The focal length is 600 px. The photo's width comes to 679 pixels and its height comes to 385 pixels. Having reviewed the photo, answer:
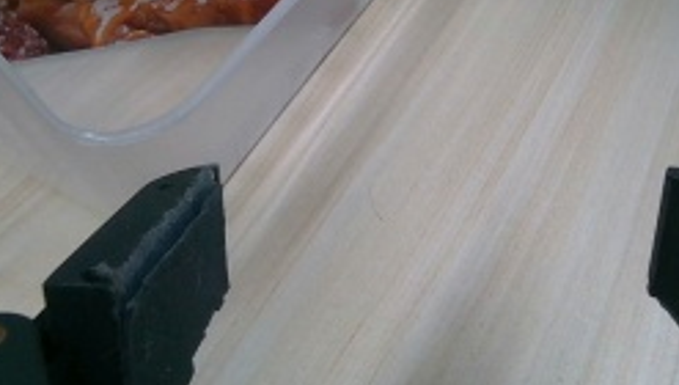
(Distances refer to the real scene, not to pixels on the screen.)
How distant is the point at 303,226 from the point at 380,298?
32 mm

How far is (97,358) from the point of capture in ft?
0.216

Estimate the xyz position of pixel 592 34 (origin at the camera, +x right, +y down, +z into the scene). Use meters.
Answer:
(0.098, -0.061, 0.222)

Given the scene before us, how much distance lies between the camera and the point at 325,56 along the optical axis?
8.46 inches

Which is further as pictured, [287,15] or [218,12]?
[218,12]

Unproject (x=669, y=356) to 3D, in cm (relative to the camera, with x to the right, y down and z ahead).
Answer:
(8.9, 4.4, 15.5)

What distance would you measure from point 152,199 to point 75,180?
0.087m

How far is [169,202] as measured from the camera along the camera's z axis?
0.081 m

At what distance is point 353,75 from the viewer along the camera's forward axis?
211mm

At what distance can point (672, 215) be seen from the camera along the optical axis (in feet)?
0.262

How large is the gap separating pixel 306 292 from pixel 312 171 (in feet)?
0.132

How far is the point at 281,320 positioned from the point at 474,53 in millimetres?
120

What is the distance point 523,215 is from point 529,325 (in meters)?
0.035

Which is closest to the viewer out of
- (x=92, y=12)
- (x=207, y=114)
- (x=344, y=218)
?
(x=207, y=114)

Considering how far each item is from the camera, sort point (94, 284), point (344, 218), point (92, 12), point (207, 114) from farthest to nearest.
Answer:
point (92, 12) → point (344, 218) → point (207, 114) → point (94, 284)

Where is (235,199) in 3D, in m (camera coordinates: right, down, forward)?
(-0.031, 0.002, 0.185)

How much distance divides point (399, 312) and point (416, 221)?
0.029 m

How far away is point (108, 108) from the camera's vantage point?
0.203m

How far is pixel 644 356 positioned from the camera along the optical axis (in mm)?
156

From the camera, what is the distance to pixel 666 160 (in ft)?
0.622

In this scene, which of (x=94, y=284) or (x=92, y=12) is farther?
(x=92, y=12)

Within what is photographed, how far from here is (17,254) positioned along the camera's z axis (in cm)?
17.7

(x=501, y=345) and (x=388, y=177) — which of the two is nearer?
(x=501, y=345)
